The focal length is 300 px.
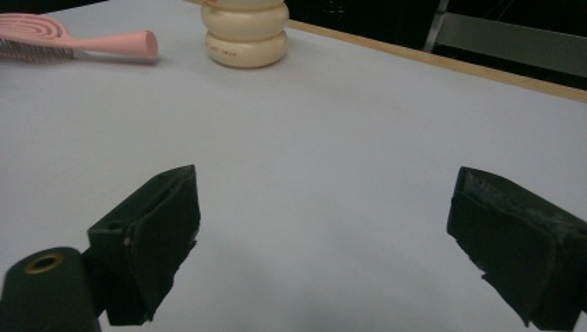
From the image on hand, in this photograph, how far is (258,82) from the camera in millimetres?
337

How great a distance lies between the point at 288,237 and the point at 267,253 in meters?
0.017

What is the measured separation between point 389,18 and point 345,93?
159.2cm

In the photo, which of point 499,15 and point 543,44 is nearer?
point 543,44

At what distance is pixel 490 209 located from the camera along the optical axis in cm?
7.2

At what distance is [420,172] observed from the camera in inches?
9.22

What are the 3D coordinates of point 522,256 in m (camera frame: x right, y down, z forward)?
(0.050, 0.020, 0.065)

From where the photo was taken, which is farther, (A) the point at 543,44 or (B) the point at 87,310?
(A) the point at 543,44

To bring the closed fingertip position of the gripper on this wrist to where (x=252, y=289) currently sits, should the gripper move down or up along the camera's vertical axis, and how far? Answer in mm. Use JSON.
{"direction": "down", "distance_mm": 60}

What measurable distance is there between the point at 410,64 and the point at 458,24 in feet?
4.502

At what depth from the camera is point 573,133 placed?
281mm

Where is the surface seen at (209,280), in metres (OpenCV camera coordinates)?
(-0.045, 0.062, 0.163)

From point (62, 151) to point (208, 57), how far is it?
208 mm

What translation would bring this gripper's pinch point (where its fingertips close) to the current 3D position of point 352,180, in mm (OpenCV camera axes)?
(35, 5, 112)

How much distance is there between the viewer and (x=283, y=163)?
236mm

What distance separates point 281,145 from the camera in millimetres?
253

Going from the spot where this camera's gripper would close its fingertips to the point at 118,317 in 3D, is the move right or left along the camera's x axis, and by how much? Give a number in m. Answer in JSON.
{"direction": "left", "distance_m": 0.047}

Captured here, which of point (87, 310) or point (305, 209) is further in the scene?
point (305, 209)

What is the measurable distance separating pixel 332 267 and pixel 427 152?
140 mm

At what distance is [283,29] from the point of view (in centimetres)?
35.7

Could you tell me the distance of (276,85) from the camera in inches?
13.13

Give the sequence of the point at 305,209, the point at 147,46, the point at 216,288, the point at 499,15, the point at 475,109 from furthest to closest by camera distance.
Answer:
the point at 499,15
the point at 147,46
the point at 475,109
the point at 305,209
the point at 216,288

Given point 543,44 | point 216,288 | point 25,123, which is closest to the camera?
point 216,288

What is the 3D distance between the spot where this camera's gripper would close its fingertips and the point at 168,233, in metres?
0.057

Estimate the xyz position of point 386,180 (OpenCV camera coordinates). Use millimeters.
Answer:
(71, 11, 226)

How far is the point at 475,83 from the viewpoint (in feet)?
1.167

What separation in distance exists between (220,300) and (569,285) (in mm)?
141
